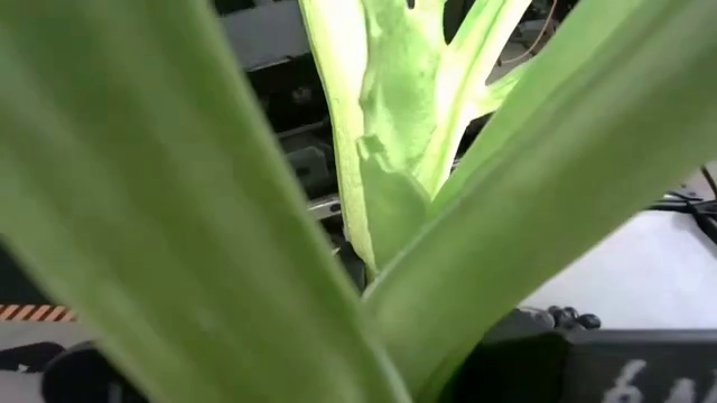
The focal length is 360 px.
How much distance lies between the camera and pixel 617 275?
439 mm

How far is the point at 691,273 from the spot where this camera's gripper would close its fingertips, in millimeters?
520

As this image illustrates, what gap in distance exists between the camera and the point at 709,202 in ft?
1.67

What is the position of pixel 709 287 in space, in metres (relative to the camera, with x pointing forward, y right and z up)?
(0.422, 0.413, -0.103)

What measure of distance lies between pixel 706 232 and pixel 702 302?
0.458 ft

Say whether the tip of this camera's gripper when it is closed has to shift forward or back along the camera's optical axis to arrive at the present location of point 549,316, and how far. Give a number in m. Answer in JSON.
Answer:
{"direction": "forward", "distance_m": 0.238}

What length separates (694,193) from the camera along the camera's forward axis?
0.53 metres

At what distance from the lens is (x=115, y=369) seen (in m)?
0.04

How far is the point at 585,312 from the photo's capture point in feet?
1.31

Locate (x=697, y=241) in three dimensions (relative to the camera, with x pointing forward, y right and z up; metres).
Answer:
(0.479, 0.453, -0.056)

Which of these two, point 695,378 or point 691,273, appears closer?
point 695,378

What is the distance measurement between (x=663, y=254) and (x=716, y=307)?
0.259 ft

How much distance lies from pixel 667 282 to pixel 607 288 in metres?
0.07

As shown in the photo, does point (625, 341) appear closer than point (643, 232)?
Yes

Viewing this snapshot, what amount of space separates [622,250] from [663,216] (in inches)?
4.50

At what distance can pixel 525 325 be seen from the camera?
6.3 cm

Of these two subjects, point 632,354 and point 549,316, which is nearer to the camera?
point 632,354

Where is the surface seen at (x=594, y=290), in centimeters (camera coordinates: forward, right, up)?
(42.2, 27.8, -10.7)

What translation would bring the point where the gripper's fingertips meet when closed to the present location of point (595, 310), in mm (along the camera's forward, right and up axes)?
(292, 256, -106)

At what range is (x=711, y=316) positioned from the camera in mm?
392

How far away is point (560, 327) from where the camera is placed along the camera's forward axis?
0.34 m

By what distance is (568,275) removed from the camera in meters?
0.44

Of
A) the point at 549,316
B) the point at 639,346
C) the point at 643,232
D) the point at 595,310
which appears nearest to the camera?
the point at 639,346

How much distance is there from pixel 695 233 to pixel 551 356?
634 mm

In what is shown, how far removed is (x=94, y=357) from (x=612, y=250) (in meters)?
0.57

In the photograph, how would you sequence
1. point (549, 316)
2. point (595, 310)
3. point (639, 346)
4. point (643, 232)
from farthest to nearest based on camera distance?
point (643, 232) → point (595, 310) → point (549, 316) → point (639, 346)
